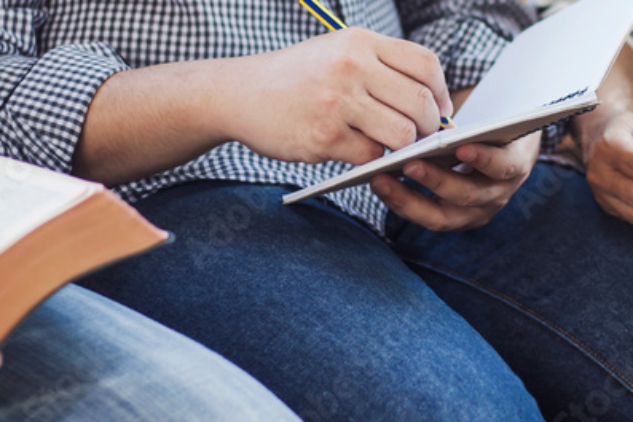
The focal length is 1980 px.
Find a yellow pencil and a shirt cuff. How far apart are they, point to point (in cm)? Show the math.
Yellow pencil: pixel (326, 16), depth ≈ 115.5 cm
Shirt cuff: pixel (55, 104), depth ≈ 111.8 cm
Difference in the image plane ≈ 16.0 cm
Depth difference = 115.5 − 111.8 = 3.7 cm
Total distance = √(difference in the image plane² + depth difference²) = √(16.0² + 3.7²) = 16.4 cm
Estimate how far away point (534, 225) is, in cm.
120.5
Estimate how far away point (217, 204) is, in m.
1.134
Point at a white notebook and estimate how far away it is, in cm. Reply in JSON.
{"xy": [531, 77], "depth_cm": 108.9}
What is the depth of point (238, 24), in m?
1.218
